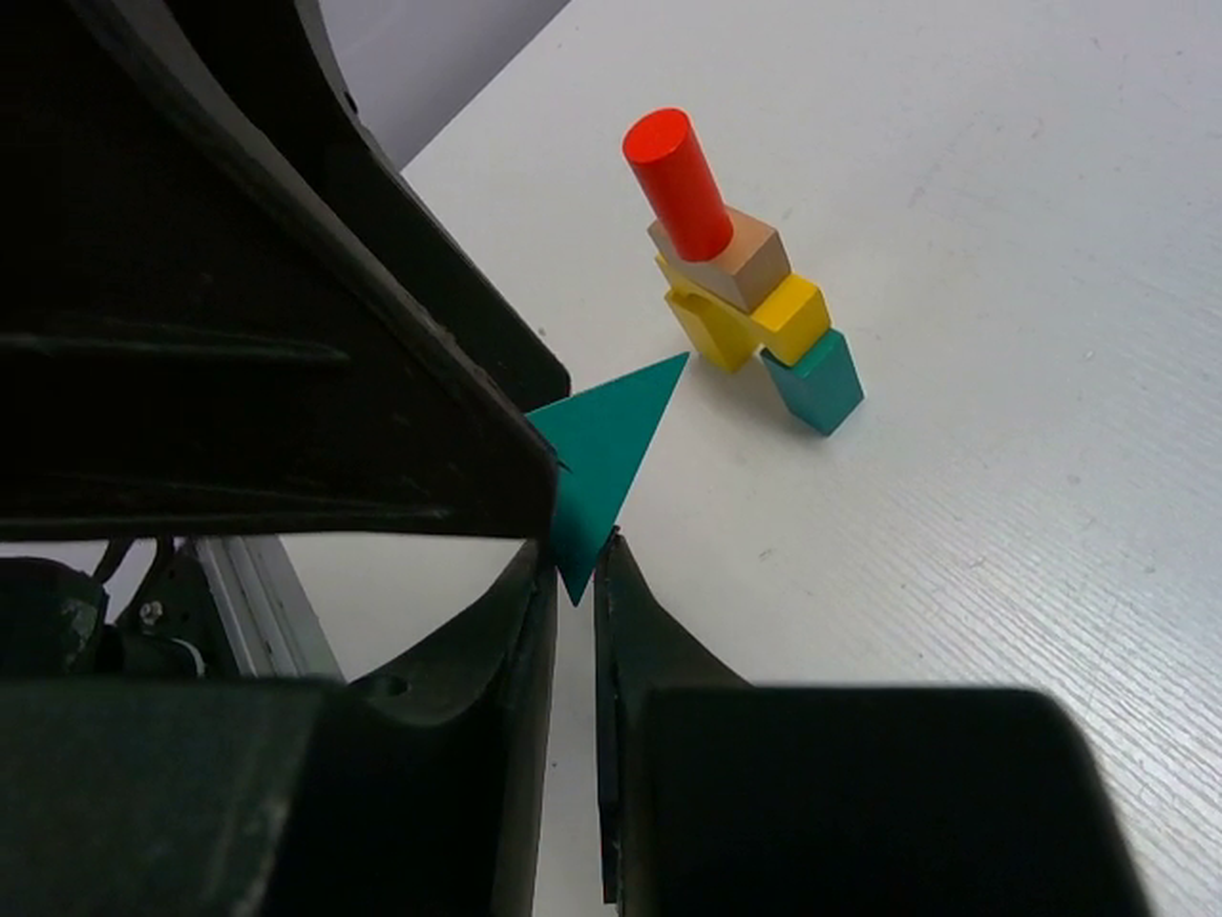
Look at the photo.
If a horizontal line swept down the image from its top edge, which would it touch first, the teal triangle or the tan block near (753, 262)?
the tan block

A guess about which side of the teal triangle the yellow block near (791, 319) is on turned out correct. Which side was guessed, left or right?
right

If the robot must leave behind whichever item appears nearer the bottom of the photo, which of the teal triangle or the tan block near (753, 262) does it take?
the tan block

If the teal triangle were pulled directly toward the teal cube near (821, 386), would it move to the left or right in the image?
right

